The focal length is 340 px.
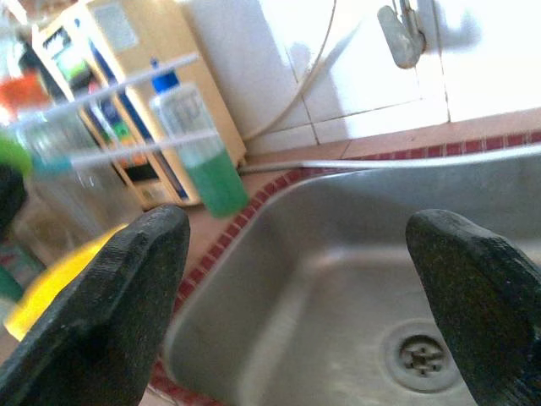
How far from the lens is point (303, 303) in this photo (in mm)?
473

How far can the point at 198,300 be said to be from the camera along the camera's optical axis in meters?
0.359

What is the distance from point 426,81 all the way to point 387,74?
0.158ft

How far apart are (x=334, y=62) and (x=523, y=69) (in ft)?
0.704

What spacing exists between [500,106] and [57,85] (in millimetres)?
570

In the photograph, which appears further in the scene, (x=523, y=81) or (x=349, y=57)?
(x=349, y=57)

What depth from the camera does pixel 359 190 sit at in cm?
44.1

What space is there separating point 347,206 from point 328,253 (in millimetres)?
81

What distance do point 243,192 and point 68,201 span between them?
23.5 centimetres

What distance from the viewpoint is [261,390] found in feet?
1.262

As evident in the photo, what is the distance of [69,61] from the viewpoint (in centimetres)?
42.8

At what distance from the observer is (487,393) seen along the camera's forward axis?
6.9 centimetres

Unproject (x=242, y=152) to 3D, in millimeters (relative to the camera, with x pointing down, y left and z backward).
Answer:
(-79, 47, -566)

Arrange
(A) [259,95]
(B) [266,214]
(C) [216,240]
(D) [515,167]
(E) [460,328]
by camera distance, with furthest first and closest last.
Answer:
(A) [259,95] > (B) [266,214] > (C) [216,240] > (D) [515,167] > (E) [460,328]

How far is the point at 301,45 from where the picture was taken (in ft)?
1.526

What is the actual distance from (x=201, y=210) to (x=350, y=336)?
0.860 ft

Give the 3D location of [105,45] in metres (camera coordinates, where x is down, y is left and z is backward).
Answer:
(-0.177, 0.189, -0.385)

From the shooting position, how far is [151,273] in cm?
7.1

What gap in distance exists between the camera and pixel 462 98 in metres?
0.411

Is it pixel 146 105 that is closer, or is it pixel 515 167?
pixel 515 167

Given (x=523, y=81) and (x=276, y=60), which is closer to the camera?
(x=523, y=81)

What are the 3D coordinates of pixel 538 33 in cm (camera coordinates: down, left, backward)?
(-17.2, -27.6, -35.0)

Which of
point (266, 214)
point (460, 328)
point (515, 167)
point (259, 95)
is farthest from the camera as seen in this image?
point (259, 95)
